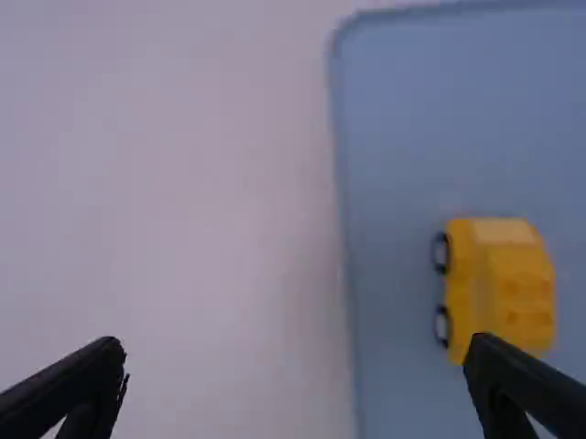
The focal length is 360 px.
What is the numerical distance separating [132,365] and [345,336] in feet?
0.551

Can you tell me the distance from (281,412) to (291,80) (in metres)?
0.256

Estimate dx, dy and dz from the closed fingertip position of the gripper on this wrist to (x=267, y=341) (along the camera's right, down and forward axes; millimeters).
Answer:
(-21, 55, 177)

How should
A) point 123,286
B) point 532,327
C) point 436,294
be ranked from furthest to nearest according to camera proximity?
point 123,286
point 436,294
point 532,327

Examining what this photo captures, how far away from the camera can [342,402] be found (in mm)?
265

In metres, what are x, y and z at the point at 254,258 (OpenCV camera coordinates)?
(-0.031, 0.027, 0.277)

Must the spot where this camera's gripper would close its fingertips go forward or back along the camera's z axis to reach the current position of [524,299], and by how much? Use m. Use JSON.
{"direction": "forward", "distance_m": 0.095}

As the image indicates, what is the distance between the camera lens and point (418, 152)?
0.886ft

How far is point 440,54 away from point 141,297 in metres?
0.300

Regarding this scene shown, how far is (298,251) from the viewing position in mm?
275

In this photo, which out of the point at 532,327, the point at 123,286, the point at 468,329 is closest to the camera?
the point at 532,327

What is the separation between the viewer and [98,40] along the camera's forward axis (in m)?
0.300

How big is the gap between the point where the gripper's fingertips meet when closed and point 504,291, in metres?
0.150

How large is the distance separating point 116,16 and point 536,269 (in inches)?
14.23

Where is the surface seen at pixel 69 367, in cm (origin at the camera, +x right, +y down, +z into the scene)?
(-4.7, 3.0, 7.4)

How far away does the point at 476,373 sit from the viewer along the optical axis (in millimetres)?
90

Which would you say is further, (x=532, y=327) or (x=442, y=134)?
(x=442, y=134)

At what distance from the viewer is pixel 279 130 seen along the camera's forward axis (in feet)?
0.926

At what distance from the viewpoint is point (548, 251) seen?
25.8 cm

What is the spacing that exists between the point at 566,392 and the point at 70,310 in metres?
0.322

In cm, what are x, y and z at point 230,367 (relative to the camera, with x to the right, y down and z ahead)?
(-4.9, 11.0, 27.3)

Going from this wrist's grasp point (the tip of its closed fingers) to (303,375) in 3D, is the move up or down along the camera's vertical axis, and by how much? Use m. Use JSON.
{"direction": "down", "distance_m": 0.079}

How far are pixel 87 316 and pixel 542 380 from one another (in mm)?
307

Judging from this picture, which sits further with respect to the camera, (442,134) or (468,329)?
(442,134)

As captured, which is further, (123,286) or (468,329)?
(123,286)

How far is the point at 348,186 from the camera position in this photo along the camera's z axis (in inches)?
10.82

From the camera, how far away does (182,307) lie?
0.279 metres
